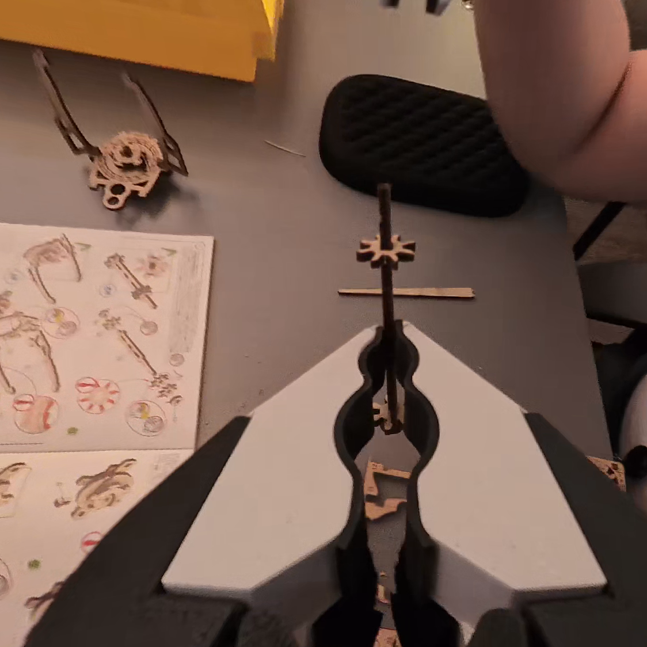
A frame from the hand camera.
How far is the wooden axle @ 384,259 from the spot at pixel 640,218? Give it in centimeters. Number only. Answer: 167.9
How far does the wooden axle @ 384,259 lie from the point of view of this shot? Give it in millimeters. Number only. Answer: 132
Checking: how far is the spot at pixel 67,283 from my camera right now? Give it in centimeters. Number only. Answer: 33.3
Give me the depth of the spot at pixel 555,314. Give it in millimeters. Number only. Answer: 351
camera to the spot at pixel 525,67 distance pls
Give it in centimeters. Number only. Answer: 30.4
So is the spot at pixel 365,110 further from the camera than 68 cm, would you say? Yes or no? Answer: No
